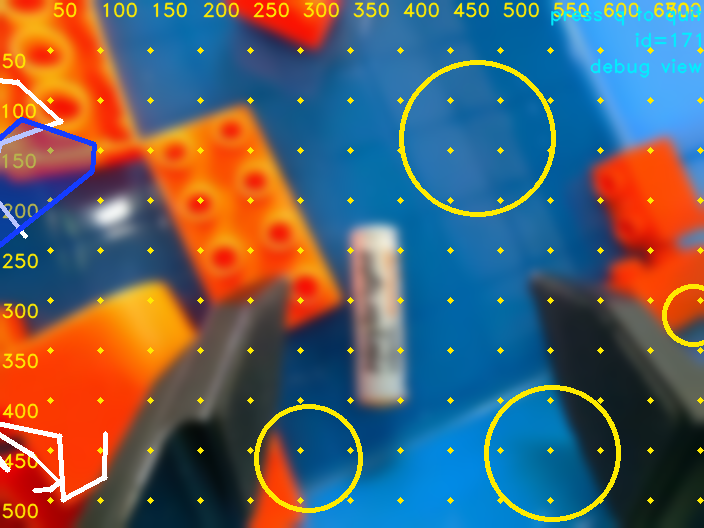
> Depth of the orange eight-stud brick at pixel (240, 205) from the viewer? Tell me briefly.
It's about 5 inches away.
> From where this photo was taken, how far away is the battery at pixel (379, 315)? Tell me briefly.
That's 5 inches.
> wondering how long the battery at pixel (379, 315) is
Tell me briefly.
Roughly 2 inches.
